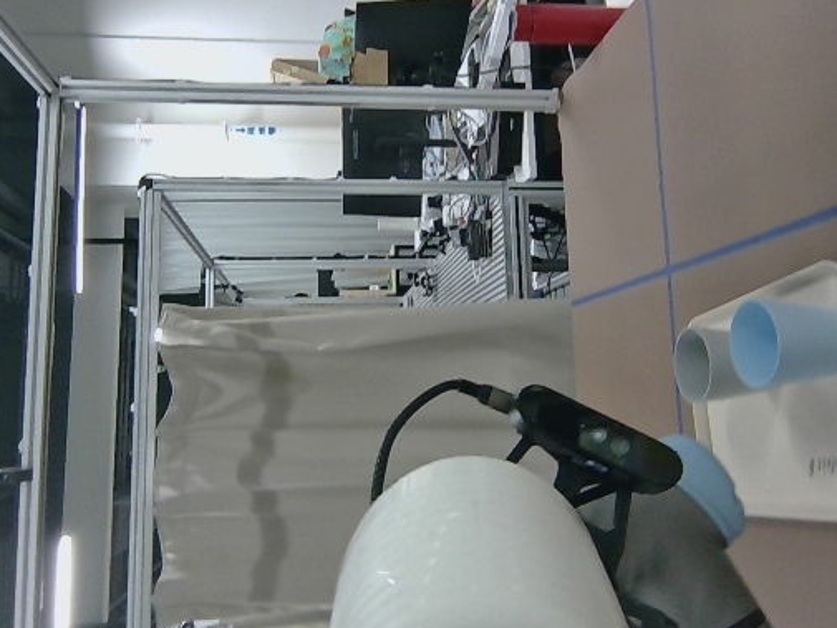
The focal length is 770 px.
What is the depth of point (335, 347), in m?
1.88
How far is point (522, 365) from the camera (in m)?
1.90
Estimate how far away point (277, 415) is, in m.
1.85
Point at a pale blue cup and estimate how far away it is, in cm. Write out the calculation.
Pixel: (783, 342)
Endpoints: (788, 302), (799, 379)
Span in the image = sqrt((799 - 788)**2 + (379 - 302)**2) = 78 px
True span ~ 6.6 cm
Distance from the camera = focal length * true span / span in the image = 770 * 6.6 / 78 = 65.2 cm
